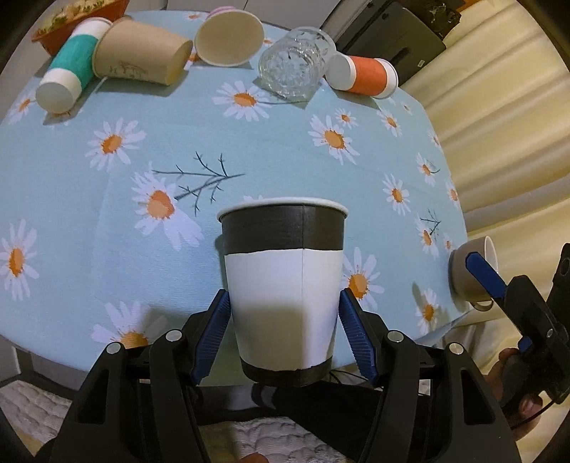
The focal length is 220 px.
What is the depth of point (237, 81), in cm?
19.0
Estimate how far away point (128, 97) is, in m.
0.136
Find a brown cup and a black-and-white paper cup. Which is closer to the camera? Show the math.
Brown cup: pixel (466, 285), depth ≈ 23.4 cm
Black-and-white paper cup: pixel (281, 245), depth ≈ 9.4 cm
Compare the depths: 9.4 < 23.4
Closer to the camera: black-and-white paper cup
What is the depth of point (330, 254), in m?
0.102
